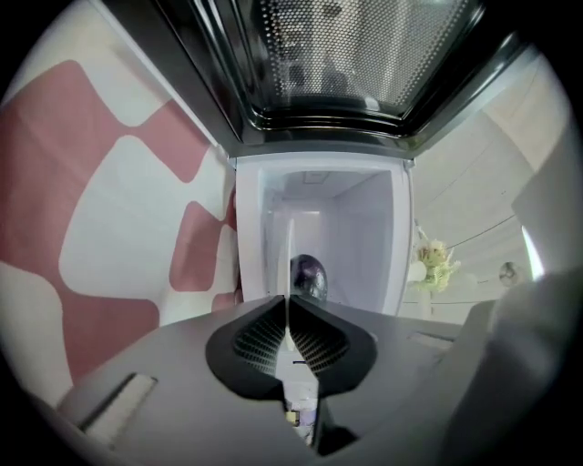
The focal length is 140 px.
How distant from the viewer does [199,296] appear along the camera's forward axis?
0.11m

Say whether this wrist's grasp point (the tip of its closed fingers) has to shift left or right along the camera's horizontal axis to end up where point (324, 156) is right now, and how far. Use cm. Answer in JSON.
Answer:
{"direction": "right", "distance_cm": 3.5}

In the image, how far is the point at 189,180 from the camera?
0.332 ft

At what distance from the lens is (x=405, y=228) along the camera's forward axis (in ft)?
0.51

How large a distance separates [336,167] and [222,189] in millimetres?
146

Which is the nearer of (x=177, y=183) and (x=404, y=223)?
(x=177, y=183)

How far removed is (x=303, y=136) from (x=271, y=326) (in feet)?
0.54

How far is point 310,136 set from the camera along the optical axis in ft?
0.39

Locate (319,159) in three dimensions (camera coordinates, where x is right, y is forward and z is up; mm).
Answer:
(36, 154, 85)

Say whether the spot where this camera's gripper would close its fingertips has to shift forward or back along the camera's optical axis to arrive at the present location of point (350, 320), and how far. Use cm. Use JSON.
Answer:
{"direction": "back", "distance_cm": 4.7}

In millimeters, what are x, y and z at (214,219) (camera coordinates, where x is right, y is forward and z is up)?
(-85, 145, 11)

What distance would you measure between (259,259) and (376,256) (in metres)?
0.18

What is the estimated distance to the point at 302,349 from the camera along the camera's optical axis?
0.09 meters

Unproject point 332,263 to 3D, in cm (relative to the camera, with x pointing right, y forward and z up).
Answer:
(14.2, 42.8, -11.0)

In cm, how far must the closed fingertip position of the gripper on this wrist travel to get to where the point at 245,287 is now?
9.9

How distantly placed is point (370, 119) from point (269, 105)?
0.10m

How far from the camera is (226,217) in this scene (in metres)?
0.17

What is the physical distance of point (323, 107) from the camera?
0.312ft

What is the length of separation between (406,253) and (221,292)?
0.25m

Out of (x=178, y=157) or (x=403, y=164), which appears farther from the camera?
(x=403, y=164)

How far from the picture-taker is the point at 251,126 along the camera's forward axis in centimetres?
10.3

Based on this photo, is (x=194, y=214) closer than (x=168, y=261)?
No

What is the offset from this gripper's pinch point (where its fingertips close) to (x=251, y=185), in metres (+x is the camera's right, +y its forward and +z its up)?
(-0.055, 0.056, 0.109)

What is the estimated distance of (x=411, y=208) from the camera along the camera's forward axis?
15.3cm

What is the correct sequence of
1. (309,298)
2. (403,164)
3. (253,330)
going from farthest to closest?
(403,164)
(309,298)
(253,330)

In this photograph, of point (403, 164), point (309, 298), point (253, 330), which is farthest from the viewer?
point (403, 164)

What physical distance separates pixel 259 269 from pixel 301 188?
0.846 feet
